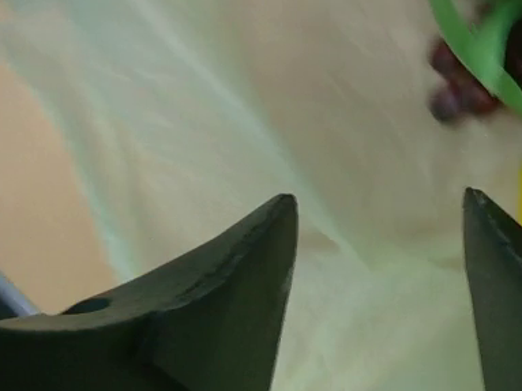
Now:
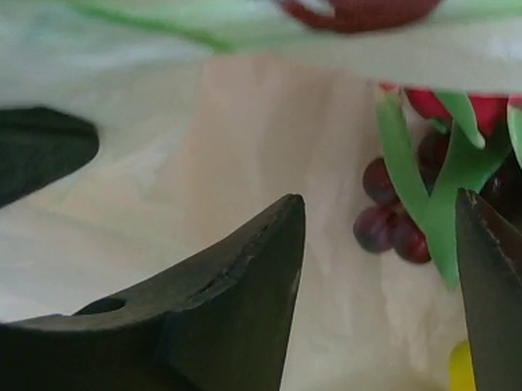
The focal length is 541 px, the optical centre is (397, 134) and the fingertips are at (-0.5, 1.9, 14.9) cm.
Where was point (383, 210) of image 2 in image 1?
[451, 86]
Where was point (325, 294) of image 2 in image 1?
[404, 156]
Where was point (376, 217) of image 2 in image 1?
[446, 93]
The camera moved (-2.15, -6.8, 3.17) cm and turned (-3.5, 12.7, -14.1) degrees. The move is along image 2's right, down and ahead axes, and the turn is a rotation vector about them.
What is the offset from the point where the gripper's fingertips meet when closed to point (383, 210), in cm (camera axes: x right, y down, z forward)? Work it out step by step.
In image 1: (451, 86)
Lens distortion: small
With the camera's turn undone = (451, 86) rotated by (3.5, -12.7, 14.1) degrees = (346, 53)
Parallax in y = 53 - 210 = -157 px
Pixels from centre = 53 - 134 = -81 px
Depth = (focal length * move down - pixels from centre * move ahead) / parallax = (541 * (-6.8) - (-81) * 3.17) / (-157) = (-3678.8 - (-256.77)) / (-157) = -3422.03 / (-157) = 21.8 cm
Right of the camera = (x - centre x) * depth / focal length = (383 - 397) * 21.8 / 541 = -0.6 cm
Down from the camera = (y - centre y) * depth / focal length = (210 - 134) * 21.8 / 541 = 3.1 cm
Offset = (right, down, depth) - fingertips = (-0.6, 3.1, 21.8) - (-0.5, 1.9, 14.9) = (-0.1, 1.2, 6.9) cm
Is that point where the fingertips would close? no
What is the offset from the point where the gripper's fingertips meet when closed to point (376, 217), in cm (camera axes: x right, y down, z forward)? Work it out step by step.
In image 1: (446, 93)
Lens distortion: small
With the camera's turn undone = (446, 93) rotated by (3.5, -12.7, 14.1) degrees = (339, 58)
Parallax in y = 58 - 217 = -159 px
Pixels from centre = 58 - 134 = -76 px
Depth = (focal length * move down - pixels from centre * move ahead) / parallax = (541 * (-6.8) - (-76) * 3.17) / (-159) = (-3678.8 - (-240.92)) / (-159) = -3437.88 / (-159) = 21.6 cm
Right of the camera = (x - centre x) * depth / focal length = (376 - 397) * 21.6 / 541 = -0.8 cm
Down from the camera = (y - centre y) * depth / focal length = (217 - 134) * 21.6 / 541 = 3.3 cm
Offset = (right, down, depth) - fingertips = (-0.8, 3.3, 21.6) - (-0.5, 1.9, 14.9) = (-0.3, 1.4, 6.7) cm
Is that point where the fingertips would close? no
